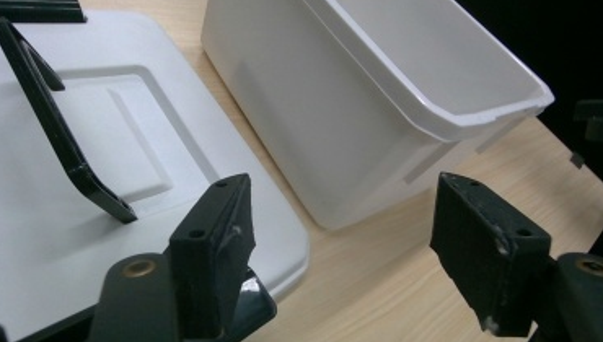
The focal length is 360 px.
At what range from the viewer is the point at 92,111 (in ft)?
0.683

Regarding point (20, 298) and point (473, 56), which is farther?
point (473, 56)

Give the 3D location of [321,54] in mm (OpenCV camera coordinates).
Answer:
(12, -68, 208)

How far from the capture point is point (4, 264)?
5.74 inches

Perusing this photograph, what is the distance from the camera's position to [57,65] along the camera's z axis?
0.215 m

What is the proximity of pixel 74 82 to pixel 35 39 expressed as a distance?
0.037 m

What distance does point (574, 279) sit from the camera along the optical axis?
0.200ft

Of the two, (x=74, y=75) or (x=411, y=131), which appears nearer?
(x=411, y=131)

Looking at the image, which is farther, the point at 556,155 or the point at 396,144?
the point at 556,155

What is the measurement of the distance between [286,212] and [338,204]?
34 millimetres

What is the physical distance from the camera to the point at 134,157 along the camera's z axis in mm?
202

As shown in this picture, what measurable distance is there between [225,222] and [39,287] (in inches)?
4.62

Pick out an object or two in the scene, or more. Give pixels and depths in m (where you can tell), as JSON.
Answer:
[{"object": "lid", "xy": [62, 186]}, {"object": "bin", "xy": [356, 105], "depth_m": 0.196}]

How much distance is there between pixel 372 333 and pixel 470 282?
0.164 metres

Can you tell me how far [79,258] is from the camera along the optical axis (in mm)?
158

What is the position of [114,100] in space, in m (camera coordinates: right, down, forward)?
(-0.115, -0.044, 0.220)

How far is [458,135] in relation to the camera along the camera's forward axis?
6.62 inches

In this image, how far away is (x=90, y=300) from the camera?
15.0 cm
